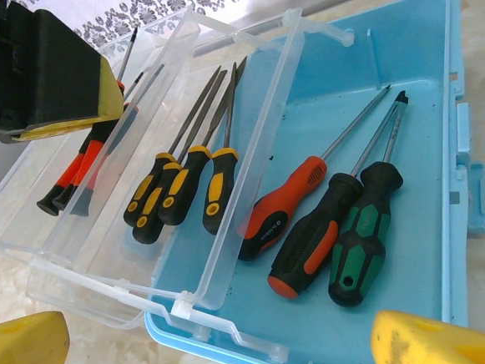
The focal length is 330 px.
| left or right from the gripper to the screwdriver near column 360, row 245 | right |
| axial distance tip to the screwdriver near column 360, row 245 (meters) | 0.096 |
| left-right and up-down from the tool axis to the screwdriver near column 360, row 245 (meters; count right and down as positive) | [0.085, 0.035] |
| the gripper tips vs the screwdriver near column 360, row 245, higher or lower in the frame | lower |
